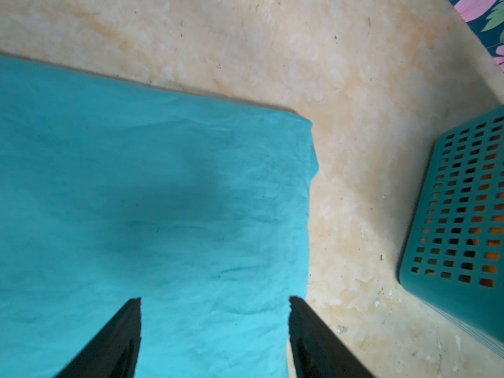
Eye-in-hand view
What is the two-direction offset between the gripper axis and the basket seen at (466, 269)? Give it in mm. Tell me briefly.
It's 218mm right and 59mm down.

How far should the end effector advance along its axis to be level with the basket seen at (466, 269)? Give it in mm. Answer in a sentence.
The fingertips would draw even with the basket seen at (466, 269) after a forward move of 75mm.

